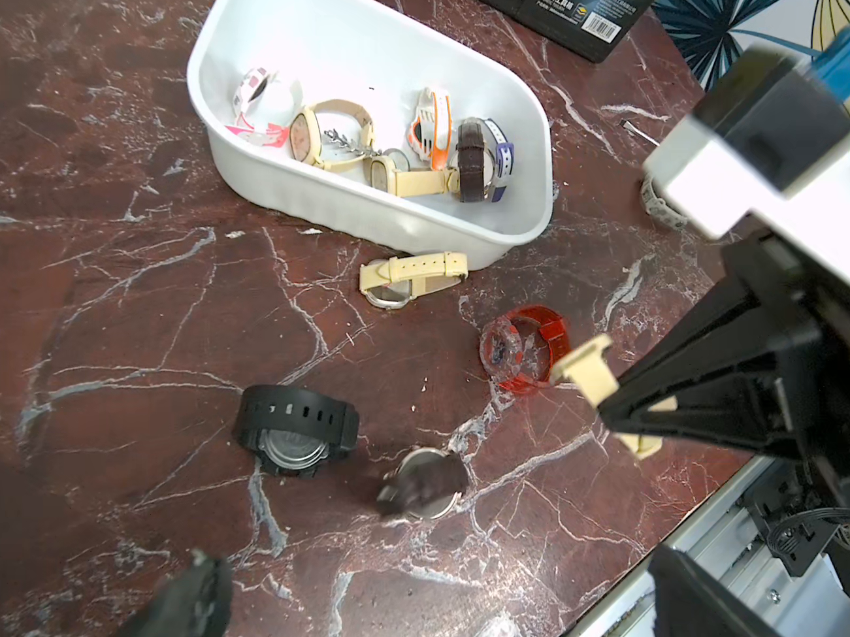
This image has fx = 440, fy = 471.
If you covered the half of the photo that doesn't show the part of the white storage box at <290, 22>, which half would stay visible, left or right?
left
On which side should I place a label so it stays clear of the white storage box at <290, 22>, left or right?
right
